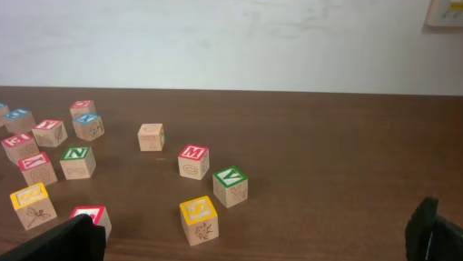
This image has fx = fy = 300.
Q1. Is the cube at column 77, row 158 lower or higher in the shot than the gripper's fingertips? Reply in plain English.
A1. The cube at column 77, row 158 is higher in the shot.

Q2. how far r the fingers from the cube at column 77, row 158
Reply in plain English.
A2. The straight-line distance between the gripper tips and the cube at column 77, row 158 is 34.0 centimetres.

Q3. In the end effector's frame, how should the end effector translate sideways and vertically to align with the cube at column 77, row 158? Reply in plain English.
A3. Aligning the claw with the cube at column 77, row 158 in the tool frame takes 20.5 centimetres left and 12.0 centimetres down.

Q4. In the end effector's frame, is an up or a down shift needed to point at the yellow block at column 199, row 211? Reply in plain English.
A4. To aim directly at the yellow block at column 199, row 211, the end effector must shift, in its own frame, down.

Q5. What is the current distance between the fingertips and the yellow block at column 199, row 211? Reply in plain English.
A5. The yellow block at column 199, row 211 lies roughly 20.9 centimetres from the fingertips.

